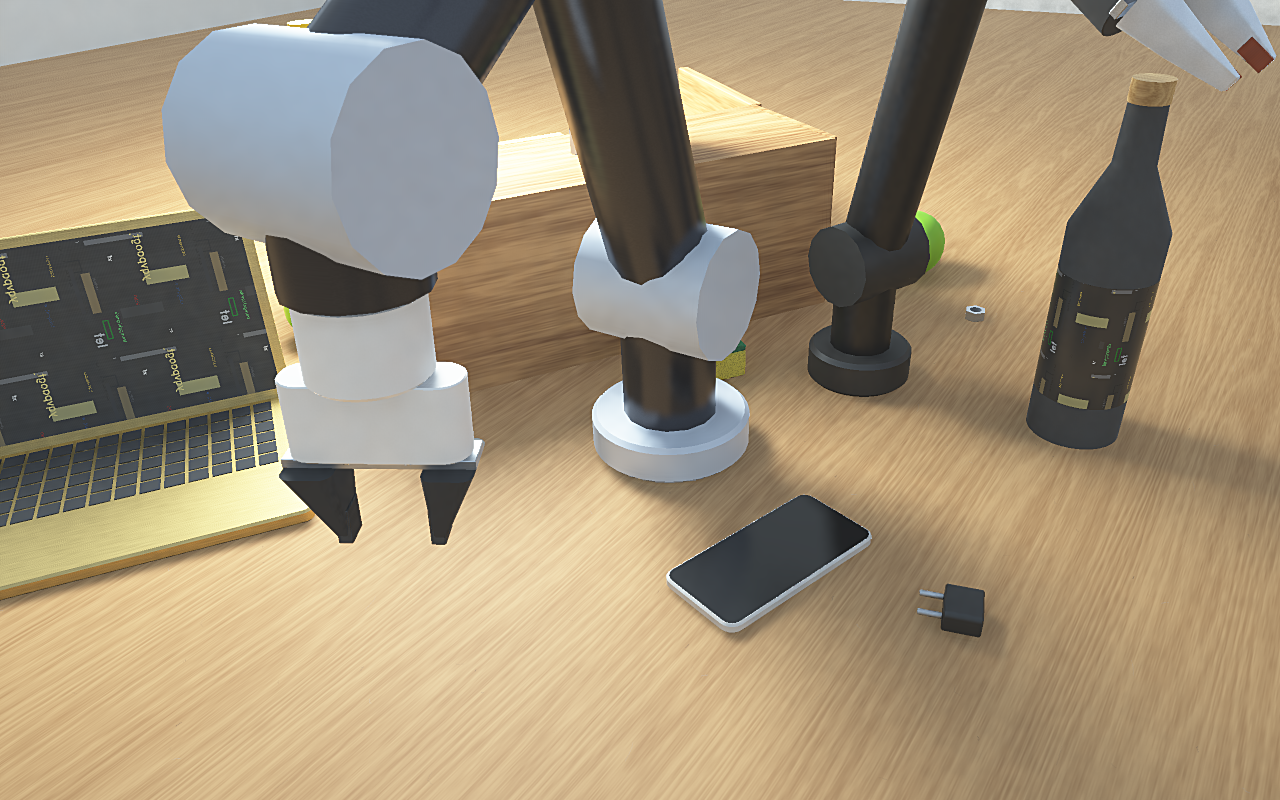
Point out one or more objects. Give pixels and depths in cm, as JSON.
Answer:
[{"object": "laptop", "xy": [135, 398], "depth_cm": 86.0}, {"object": "nut", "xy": [975, 313], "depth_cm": 101.0}]

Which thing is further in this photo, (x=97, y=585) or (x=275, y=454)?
(x=275, y=454)

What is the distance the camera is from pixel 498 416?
2.899 feet

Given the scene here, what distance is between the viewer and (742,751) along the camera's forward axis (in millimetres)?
551

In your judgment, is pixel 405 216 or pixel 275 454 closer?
pixel 405 216

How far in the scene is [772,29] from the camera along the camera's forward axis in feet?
8.43

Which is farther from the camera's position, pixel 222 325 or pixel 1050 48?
pixel 1050 48

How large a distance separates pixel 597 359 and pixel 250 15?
270.0 cm

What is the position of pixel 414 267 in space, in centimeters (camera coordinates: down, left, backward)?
(-6.2, 10.5, -43.3)

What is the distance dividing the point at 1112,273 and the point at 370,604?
612 mm

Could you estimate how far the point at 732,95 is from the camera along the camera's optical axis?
1.15 meters

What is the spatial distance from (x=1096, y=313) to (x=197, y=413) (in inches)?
31.44

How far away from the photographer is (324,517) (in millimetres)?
535

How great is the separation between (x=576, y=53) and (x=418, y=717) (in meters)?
0.42

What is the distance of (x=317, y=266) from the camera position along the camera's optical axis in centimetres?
43.5

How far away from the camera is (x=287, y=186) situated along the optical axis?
1.301ft

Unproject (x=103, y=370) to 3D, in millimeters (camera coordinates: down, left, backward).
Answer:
(-27, 486, -845)

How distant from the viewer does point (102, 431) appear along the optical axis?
2.815 feet
